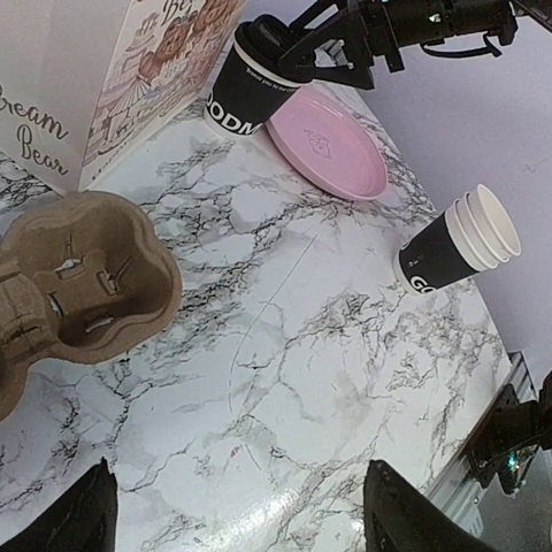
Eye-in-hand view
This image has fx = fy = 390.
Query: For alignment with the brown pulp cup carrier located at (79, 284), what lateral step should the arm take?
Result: Approximately 11.0 cm to the left.
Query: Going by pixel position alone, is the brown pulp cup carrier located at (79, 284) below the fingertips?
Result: No.
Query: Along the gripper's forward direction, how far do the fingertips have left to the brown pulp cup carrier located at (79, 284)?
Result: I'd say 16.9 cm.
